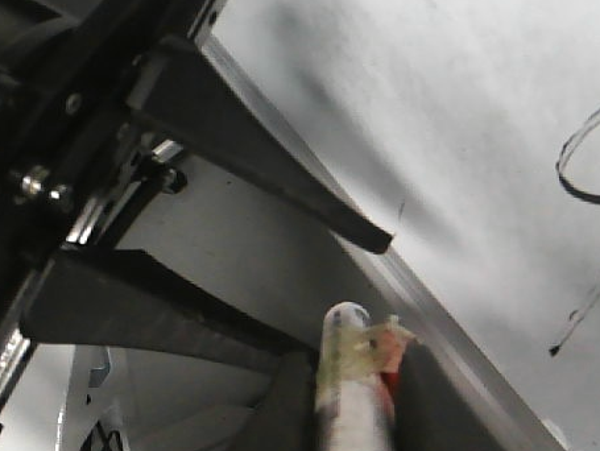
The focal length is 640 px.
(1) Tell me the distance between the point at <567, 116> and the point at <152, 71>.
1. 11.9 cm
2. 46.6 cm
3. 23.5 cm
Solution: 1.
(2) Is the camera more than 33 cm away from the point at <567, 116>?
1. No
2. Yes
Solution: 1.
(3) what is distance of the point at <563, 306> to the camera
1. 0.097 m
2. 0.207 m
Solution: 2.
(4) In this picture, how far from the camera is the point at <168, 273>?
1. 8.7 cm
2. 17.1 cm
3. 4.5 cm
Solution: 2.
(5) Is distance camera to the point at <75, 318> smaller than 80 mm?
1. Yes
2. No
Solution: 2.
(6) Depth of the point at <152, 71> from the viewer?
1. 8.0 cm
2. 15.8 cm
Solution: 2.
